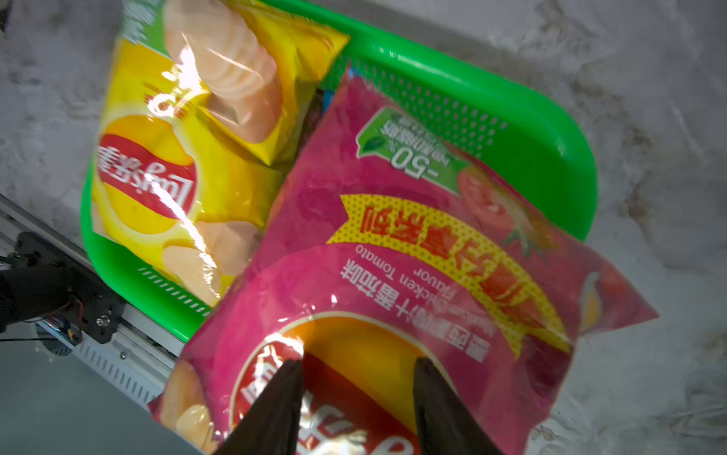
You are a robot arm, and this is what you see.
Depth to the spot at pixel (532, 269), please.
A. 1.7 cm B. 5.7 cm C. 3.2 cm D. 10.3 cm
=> D
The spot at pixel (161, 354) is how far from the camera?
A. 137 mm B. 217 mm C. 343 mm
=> C
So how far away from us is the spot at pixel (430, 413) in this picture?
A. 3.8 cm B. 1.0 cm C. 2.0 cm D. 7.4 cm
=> D
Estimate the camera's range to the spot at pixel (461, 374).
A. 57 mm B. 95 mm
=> B
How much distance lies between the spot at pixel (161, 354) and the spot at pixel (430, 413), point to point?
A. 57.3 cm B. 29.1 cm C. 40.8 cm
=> C
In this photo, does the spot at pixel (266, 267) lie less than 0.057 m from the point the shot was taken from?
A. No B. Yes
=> A
